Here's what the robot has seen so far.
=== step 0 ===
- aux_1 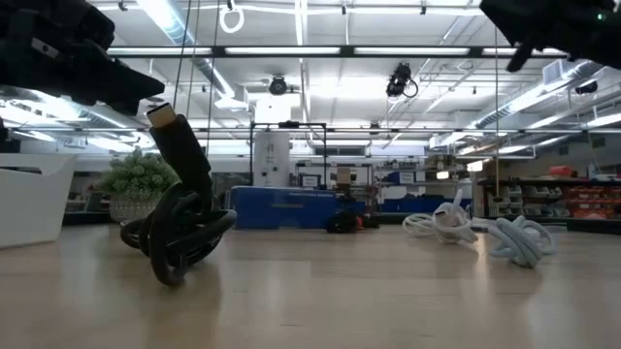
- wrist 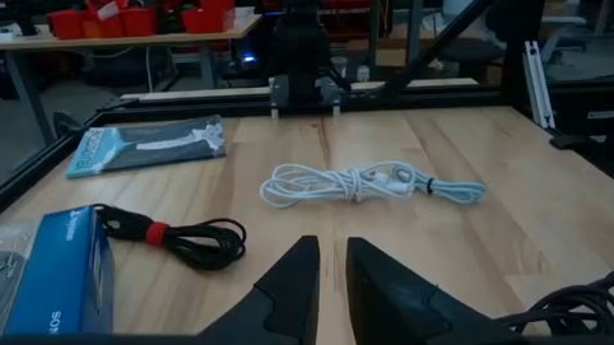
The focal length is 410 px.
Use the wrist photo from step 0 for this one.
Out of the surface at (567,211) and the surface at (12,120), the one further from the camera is the surface at (12,120).
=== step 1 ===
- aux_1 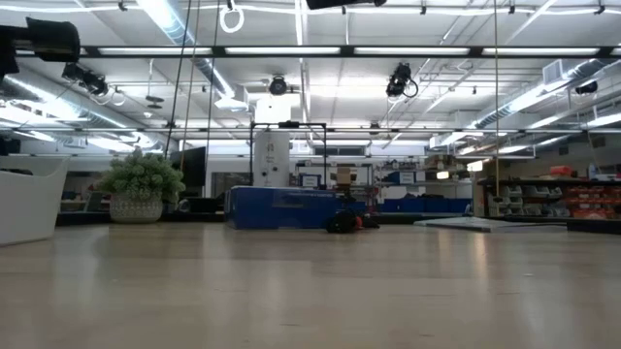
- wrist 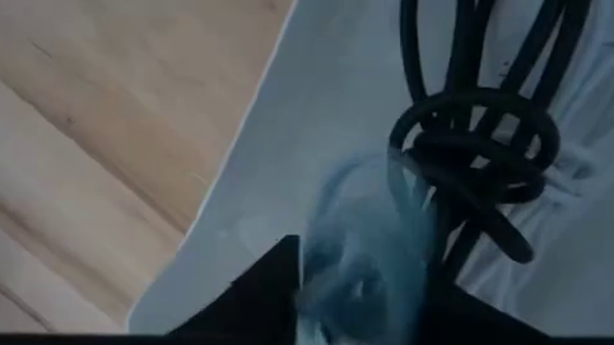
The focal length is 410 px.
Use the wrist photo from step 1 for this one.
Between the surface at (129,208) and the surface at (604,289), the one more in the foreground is the surface at (604,289).
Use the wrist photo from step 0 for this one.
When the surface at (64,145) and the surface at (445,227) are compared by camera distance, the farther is the surface at (64,145).
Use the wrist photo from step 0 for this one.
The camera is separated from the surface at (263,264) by 15.0 in.
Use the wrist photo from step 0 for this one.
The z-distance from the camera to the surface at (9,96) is 156.4 in.
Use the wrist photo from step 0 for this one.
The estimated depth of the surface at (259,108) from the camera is 30.0 in.
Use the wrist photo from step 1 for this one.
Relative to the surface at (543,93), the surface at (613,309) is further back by 1.4 in.
